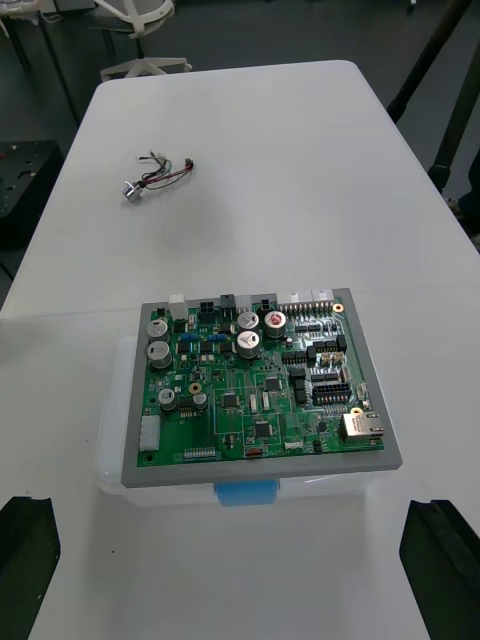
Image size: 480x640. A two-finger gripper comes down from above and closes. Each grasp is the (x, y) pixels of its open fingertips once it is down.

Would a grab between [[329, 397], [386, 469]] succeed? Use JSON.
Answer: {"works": true}

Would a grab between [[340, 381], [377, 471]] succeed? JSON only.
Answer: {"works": false, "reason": "blocked"}

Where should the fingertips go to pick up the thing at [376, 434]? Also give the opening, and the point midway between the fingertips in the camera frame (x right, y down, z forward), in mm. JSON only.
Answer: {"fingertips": [[353, 403], [366, 457]], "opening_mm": 40, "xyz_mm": [89, 77, 277]}

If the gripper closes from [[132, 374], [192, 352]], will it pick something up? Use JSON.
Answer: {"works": true}

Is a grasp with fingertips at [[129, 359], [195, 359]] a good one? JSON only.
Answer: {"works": true}

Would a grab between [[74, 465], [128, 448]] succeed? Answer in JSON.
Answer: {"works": false, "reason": "misses"}

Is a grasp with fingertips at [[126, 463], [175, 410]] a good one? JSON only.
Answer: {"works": false, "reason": "blocked"}

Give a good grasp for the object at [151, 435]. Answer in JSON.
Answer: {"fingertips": [[128, 435], [175, 434]]}

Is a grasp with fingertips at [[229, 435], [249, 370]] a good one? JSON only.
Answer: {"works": false, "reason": "misses"}

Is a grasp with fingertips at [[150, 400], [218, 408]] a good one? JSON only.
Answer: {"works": true}

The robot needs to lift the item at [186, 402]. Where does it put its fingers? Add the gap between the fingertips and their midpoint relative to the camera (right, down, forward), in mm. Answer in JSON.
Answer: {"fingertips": [[150, 398], [219, 406]], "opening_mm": 54, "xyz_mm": [-38, 62, 299]}

